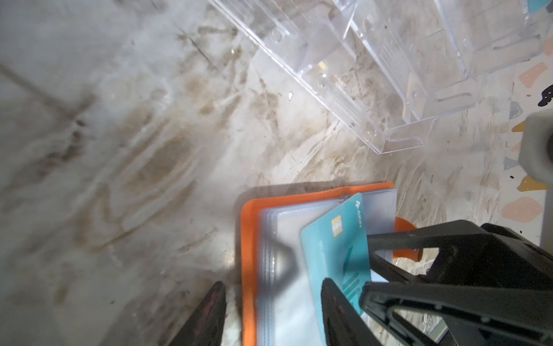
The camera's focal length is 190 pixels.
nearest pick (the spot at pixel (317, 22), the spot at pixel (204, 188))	spot at pixel (204, 188)
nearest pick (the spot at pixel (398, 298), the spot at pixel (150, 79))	spot at pixel (150, 79)
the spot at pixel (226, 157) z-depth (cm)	9.4
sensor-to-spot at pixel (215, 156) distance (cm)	9.2
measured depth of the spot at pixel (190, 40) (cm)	8.2
